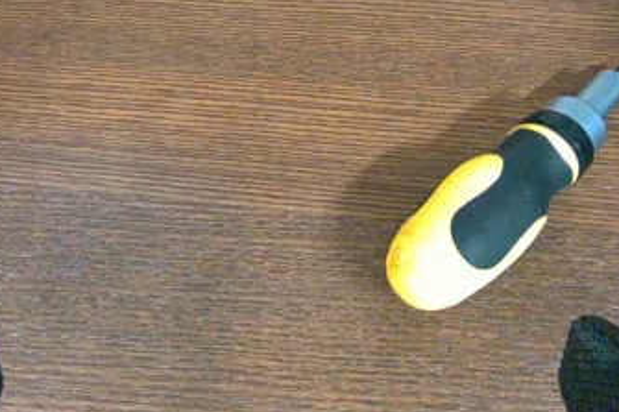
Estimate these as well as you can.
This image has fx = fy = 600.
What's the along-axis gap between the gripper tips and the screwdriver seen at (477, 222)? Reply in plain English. Along the gripper's pointing direction, the screwdriver seen at (477, 222) lies ahead of the fingertips by 0.066 m.
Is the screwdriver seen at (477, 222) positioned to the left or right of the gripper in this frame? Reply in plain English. Relative to the gripper, the screwdriver seen at (477, 222) is on the right.
